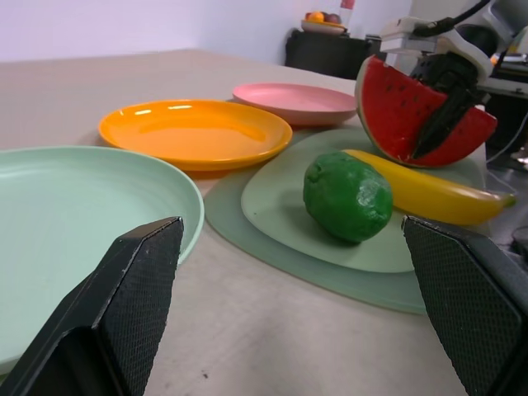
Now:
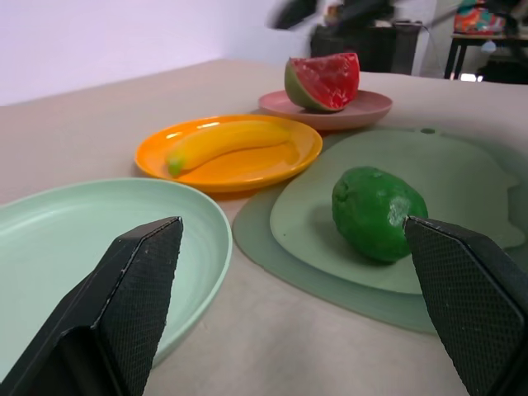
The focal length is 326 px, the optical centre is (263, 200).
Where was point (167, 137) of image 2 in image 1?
[135, 113]
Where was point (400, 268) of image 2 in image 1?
[365, 248]
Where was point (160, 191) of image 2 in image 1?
[128, 164]
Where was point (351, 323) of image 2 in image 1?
[317, 297]
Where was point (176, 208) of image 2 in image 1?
[144, 181]
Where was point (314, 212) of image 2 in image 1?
[284, 195]
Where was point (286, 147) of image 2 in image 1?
[258, 135]
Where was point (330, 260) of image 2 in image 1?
[298, 239]
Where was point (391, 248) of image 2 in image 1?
[358, 228]
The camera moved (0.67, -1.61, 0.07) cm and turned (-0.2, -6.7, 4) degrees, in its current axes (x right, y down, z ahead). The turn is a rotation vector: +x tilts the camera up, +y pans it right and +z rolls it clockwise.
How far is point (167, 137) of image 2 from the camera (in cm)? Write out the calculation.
Same point in image 1: (135, 113)
Lens distortion: small
With the camera's turn undone = (135, 113) rotated by (0.2, 6.7, -4) degrees = (172, 123)
Shift in y = 123 − 137 = -14 px
Pixels from centre = 123 − 200 = -77 px
Depth = (focal length × move down − pixels from centre × move ahead) / shift = (326 × (-1.61) − (-77) × 0.07) / (-14) = (-524.86 − (-5.39)) / (-14) = -519.47 / (-14) = 37.1 cm
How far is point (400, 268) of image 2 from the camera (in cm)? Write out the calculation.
Same point in image 1: (365, 248)
Lens distortion: small
With the camera's turn undone = (365, 248) rotated by (0.2, 6.7, -4) degrees = (412, 240)
Shift in y = 240 − 268 = -28 px
Pixels from centre = 240 − 200 = 40 px
Depth = (focal length × move down − pixels from centre × move ahead) / shift = (326 × (-1.61) − 40 × 0.07) / (-28) = (-524.86 − 2.8) / (-28) = -527.66 / (-28) = 18.8 cm
